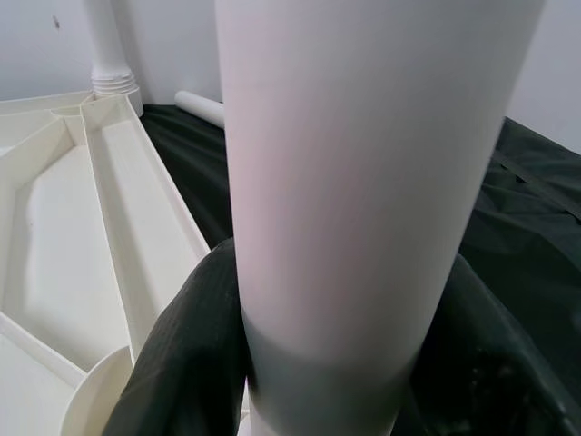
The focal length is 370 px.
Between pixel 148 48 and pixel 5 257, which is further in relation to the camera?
pixel 148 48

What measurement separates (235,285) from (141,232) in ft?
0.731

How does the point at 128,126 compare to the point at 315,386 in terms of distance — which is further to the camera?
the point at 128,126

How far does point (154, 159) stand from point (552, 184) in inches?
15.51

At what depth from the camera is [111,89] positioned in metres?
0.460

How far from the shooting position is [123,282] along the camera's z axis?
21.7 centimetres

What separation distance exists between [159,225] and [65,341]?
0.102 meters

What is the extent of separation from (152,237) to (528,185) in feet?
1.160

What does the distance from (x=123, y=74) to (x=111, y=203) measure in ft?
0.799

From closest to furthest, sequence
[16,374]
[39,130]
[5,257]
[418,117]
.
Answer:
[418,117], [16,374], [5,257], [39,130]

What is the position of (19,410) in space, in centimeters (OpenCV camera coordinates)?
(-12.3, 9.1, 16.6)

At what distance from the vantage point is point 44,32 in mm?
422

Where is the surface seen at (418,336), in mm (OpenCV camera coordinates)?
(21, 21, 60)

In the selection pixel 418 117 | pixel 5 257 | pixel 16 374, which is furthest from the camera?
pixel 5 257

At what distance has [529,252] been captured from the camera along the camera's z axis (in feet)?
0.883

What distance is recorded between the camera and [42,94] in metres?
0.455

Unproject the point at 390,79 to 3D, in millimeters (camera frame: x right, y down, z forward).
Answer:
(12, -16, 45)

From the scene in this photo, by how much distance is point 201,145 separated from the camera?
44.6 centimetres

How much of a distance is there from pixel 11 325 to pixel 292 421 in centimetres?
21.0

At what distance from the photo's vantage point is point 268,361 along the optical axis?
61mm

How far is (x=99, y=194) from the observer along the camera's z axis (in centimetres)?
29.7

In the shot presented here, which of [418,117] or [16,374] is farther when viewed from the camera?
[16,374]

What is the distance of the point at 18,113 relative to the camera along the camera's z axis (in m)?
0.420
